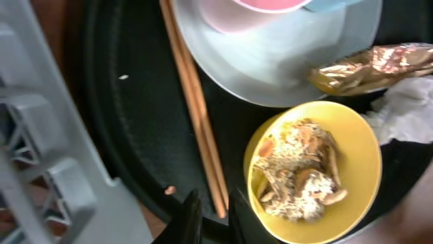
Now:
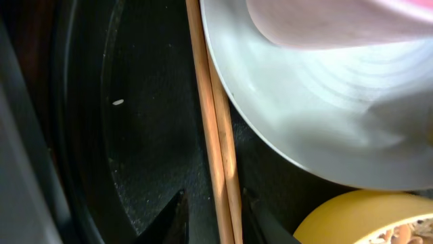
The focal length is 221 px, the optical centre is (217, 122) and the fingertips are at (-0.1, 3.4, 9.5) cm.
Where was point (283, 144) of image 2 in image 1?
[233, 89]
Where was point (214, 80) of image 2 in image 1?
[186, 56]
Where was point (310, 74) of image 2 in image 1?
[242, 48]
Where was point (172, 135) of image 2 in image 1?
[162, 95]
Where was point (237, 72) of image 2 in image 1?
[200, 50]
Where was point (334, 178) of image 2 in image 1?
[263, 104]
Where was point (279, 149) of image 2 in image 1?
[232, 92]
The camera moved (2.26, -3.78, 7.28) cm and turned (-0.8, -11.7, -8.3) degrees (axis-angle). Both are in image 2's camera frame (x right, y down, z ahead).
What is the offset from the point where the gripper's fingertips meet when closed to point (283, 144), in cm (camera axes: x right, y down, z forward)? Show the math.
Match in image 1: (233, 89)
Lens distortion: small
Without the rotation = (233, 89) rotated by (0.8, 11.7, 8.3) degrees = (285, 91)
Disparity in y = 91 − 144 = -53 px
Pixels from centre = 91 − 122 = -31 px
Depth = (focal length × move down − pixels from centre × move ahead) / disparity = (221 × (-3.78) − (-31) × 7.28) / (-53) = (-835.38 − (-225.68)) / (-53) = -609.7 / (-53) = 11.5 cm
Right of the camera = (x − centre x) × depth / focal length = (283 − 217) × 11.5 / 221 = 3.4 cm
Down from the camera = (y − centre y) × depth / focal length = (144 − 122) × 11.5 / 221 = 1.1 cm
Offset = (right, down, depth) − fingertips = (3.4, 1.1, 11.5) − (-0.1, 3.4, 9.5) = (3.5, -2.3, 2.0) cm
Is that point where the fingertips would close? no
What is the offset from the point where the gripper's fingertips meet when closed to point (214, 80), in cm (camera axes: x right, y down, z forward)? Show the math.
Match in image 1: (186, 56)
Lens distortion: small
Without the rotation = (186, 56) rotated by (0.8, 11.7, 8.3) degrees = (241, 52)
Disparity in y = 52 − 80 = -28 px
Pixels from centre = 52 − 122 = -70 px
Depth = (focal length × move down − pixels from centre × move ahead) / disparity = (221 × (-3.78) − (-70) × 7.28) / (-28) = (-835.38 − (-509.6)) / (-28) = -325.78 / (-28) = 11.6 cm
Right of the camera = (x − centre x) × depth / focal length = (214 − 217) × 11.6 / 221 = -0.2 cm
Down from the camera = (y − centre y) × depth / focal length = (80 − 122) × 11.6 / 221 = -2.2 cm
Offset = (right, down, depth) − fingertips = (-0.2, -2.2, 11.6) − (-0.1, 3.4, 9.5) = (-0.1, -5.6, 2.1) cm
Is that point where the fingertips would close? no
